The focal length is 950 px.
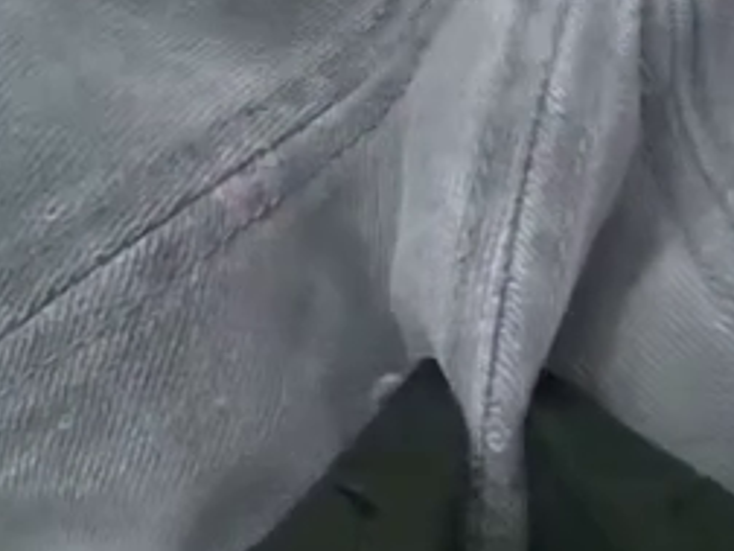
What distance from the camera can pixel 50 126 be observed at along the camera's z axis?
0.10m

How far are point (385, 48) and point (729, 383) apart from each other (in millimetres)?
54

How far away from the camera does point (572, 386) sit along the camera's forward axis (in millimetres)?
96

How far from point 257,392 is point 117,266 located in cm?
2.1

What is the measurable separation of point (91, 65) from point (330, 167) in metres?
0.03

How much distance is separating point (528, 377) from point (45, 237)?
0.05 metres

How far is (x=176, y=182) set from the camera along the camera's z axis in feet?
0.35

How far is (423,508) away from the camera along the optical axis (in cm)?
7.0

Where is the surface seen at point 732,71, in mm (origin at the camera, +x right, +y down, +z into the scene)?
(42, -23, 105)

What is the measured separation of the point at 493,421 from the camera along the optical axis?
9.2 cm

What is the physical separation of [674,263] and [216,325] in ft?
0.17

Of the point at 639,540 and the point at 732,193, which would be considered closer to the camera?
the point at 639,540

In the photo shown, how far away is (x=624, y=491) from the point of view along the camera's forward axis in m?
0.07

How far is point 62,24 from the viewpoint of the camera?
10.6 centimetres

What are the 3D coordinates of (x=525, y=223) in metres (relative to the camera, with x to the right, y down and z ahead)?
(0.016, -0.005, 0.097)

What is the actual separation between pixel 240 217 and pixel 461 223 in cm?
2.6

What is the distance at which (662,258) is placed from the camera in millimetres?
99

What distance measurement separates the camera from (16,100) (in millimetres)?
104

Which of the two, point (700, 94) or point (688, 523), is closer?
point (688, 523)

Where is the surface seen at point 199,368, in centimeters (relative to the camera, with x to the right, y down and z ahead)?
(-1.8, 1.0, 10.7)
